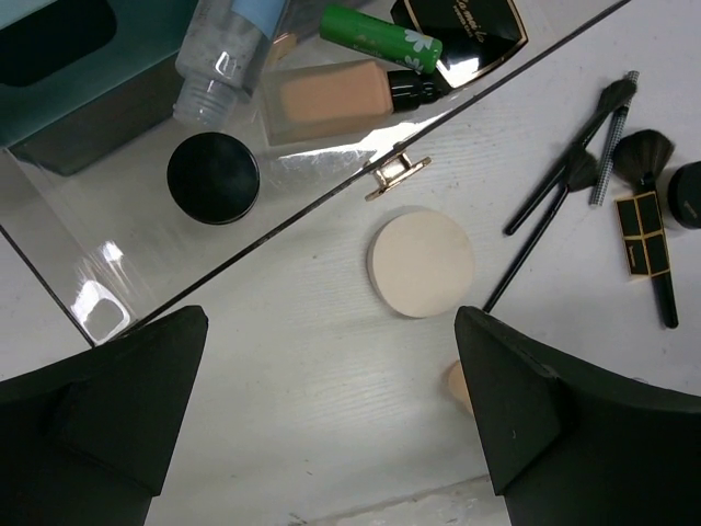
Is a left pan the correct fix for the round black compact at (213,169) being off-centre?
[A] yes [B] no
A

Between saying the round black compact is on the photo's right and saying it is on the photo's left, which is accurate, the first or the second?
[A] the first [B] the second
B

